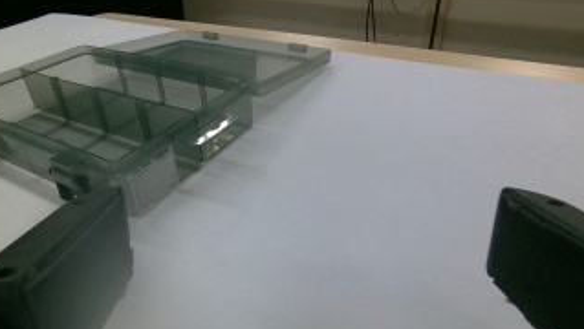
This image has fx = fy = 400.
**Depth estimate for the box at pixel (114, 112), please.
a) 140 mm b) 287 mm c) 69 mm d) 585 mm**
b)

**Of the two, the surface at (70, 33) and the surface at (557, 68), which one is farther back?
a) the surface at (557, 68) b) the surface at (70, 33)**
b)

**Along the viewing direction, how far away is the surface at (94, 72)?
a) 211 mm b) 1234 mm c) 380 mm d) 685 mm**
c)

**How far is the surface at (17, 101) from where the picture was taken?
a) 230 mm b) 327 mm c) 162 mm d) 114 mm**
b)

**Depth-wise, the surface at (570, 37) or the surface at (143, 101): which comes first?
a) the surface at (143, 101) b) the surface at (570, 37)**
a)

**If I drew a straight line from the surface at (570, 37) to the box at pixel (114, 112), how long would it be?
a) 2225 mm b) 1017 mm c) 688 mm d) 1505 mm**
d)

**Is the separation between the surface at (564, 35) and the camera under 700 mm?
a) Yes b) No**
b)

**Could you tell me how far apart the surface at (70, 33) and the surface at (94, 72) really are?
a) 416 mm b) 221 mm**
b)

